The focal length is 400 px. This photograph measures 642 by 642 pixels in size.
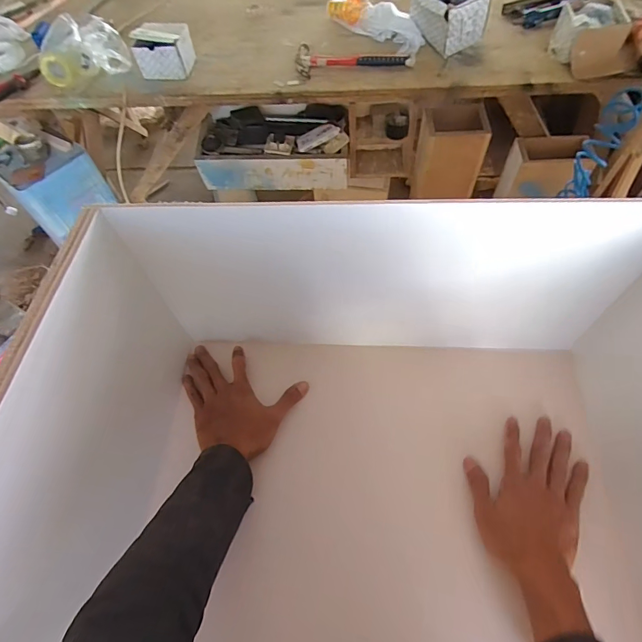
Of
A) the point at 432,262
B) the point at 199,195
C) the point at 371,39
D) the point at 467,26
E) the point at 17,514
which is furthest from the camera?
the point at 199,195

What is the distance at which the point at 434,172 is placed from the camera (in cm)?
121.0

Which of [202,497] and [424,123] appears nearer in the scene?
[202,497]

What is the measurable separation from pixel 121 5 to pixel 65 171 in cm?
57.4

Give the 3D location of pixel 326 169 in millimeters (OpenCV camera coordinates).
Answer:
(18, -451, 1193)

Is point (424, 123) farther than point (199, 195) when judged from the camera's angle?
No

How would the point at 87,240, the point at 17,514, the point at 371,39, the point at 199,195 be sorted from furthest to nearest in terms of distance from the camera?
1. the point at 199,195
2. the point at 371,39
3. the point at 87,240
4. the point at 17,514

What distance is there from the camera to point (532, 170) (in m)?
1.18

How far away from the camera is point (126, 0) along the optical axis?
1.28 meters

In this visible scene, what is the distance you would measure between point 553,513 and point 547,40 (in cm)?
115.3

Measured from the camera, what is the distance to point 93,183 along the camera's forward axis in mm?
1229

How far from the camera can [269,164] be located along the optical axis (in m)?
1.19

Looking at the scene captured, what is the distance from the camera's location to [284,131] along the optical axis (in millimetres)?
1167

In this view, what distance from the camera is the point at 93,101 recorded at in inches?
39.92

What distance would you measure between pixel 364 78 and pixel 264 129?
0.32 m

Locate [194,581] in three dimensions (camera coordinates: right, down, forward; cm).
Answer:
(-10.7, 22.1, 34.1)

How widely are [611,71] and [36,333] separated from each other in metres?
1.29

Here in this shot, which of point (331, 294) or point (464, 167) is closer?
point (331, 294)

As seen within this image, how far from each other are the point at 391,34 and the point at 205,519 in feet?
4.09

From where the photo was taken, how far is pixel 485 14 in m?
1.00

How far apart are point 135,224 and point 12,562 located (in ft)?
1.03

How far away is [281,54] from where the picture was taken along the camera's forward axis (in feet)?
3.65

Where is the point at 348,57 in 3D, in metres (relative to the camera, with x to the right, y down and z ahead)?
(0.073, -0.703, 1.071)
